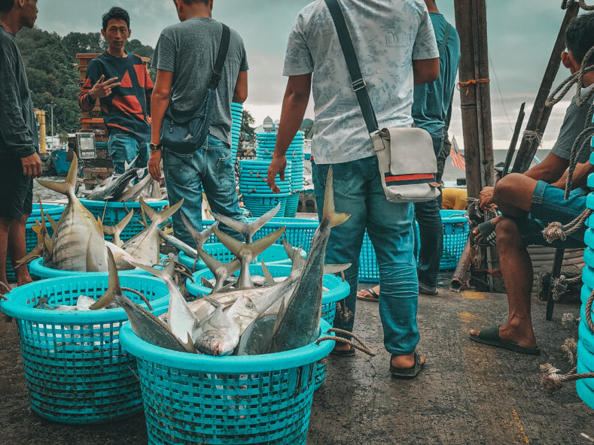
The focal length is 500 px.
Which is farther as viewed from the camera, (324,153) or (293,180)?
(293,180)

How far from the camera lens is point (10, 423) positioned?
212 cm

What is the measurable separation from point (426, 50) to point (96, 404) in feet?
7.49

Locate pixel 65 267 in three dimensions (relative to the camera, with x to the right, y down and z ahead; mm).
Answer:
(-1362, 263, 2979)

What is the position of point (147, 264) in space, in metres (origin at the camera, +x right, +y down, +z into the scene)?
(-0.92, 0.26, 3.12)

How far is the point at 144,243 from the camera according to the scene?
323 centimetres

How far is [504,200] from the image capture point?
113 inches

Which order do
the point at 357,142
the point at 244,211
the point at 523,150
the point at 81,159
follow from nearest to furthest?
the point at 357,142 → the point at 523,150 → the point at 244,211 → the point at 81,159

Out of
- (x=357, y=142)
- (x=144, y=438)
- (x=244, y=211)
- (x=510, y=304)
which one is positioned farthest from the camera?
(x=244, y=211)

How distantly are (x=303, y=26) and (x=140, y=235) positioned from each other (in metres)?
1.69

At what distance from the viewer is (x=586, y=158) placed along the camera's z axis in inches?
111

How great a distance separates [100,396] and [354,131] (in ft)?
5.43

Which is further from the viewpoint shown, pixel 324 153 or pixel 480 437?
pixel 324 153

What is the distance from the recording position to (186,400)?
63.6 inches

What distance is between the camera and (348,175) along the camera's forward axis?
2.51 meters

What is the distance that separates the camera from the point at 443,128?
12.8 ft

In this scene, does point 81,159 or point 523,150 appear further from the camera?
point 81,159

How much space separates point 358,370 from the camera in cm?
269

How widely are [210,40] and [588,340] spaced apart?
3.09m

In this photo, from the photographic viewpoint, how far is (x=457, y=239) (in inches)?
199

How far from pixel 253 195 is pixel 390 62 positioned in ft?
15.7

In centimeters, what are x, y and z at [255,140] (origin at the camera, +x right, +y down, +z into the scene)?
(-72, -145, 876)

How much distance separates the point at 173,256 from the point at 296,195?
5765mm
